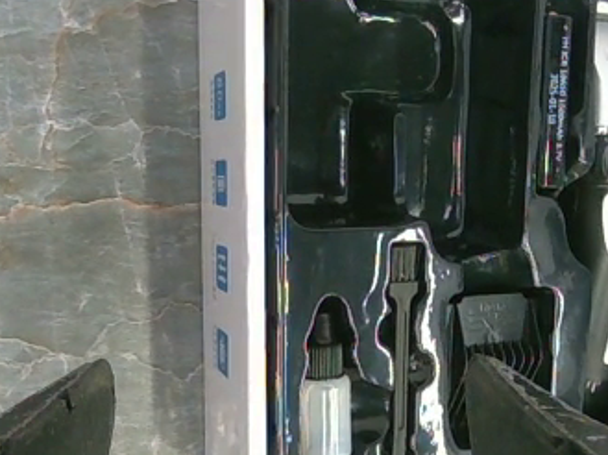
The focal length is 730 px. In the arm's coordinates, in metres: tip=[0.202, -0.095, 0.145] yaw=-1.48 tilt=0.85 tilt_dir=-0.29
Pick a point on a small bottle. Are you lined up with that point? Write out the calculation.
Small bottle: pixel (326, 394)
Spot straight below the gripper: (151, 299)
Error right in the image ≈ 0.050 m
Error up in the image ≈ -0.030 m
Image right, in the arm's axes = (cos(yaw), sin(yaw)) = (cos(-1.48), sin(-1.48)) = (0.091, -0.996)
Image up, in the arm's axes = (-sin(yaw), cos(yaw)) = (0.996, 0.091)
Move = error right × image right + error up × image up = 0.050 × (0.091, -0.996) + (-0.030) × (0.996, 0.091) = (-0.025, -0.053) m
New position = tip + move = (0.202, -0.095) + (-0.025, -0.053) = (0.177, -0.148) m
Length of the move = √((-0.025)² + (-0.053)²) = 0.059 m
Lined up (within 0.02 m)? 0.059 ≥ 0.02, so no
